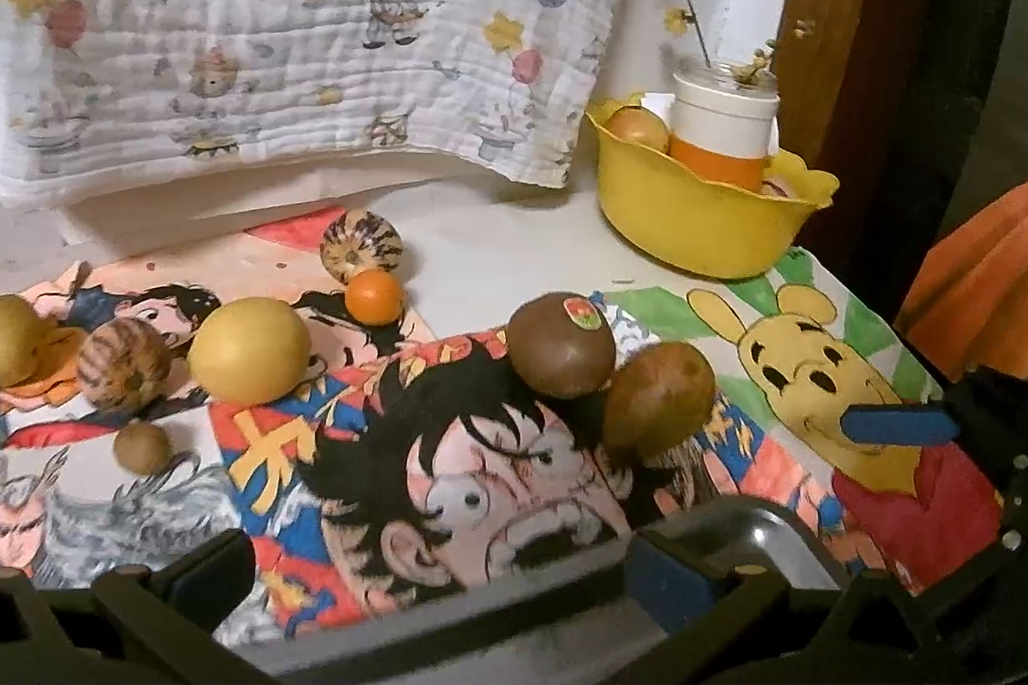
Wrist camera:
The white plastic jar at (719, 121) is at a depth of 35.1 cm.
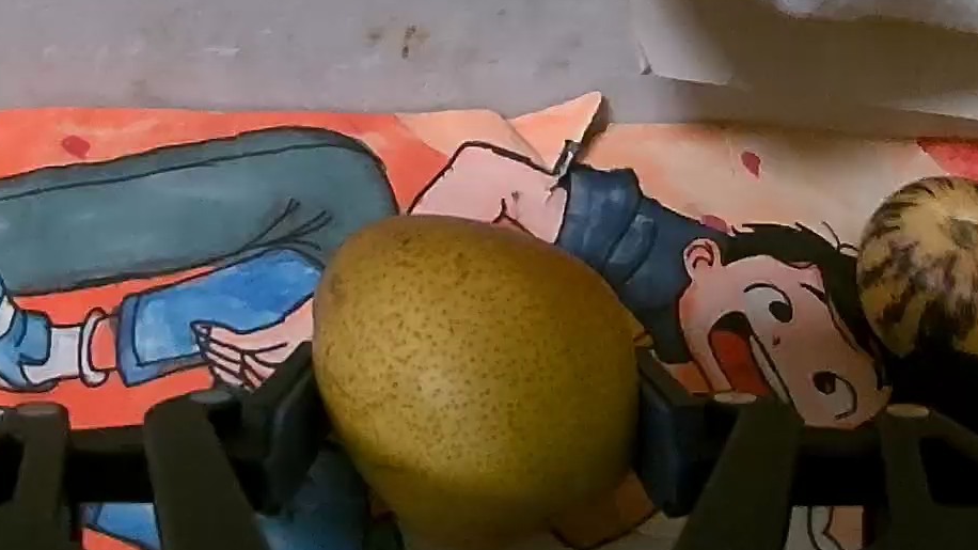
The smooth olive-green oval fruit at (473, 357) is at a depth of 11.6 cm.
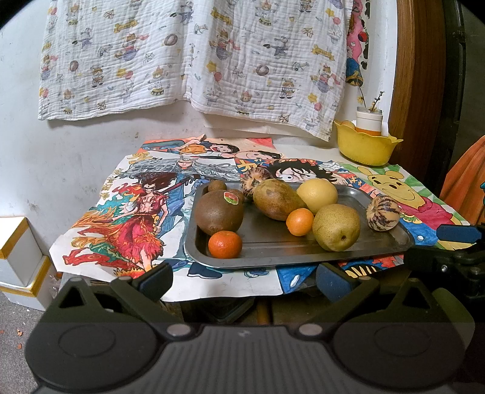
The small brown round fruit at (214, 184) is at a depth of 35.3 cm.
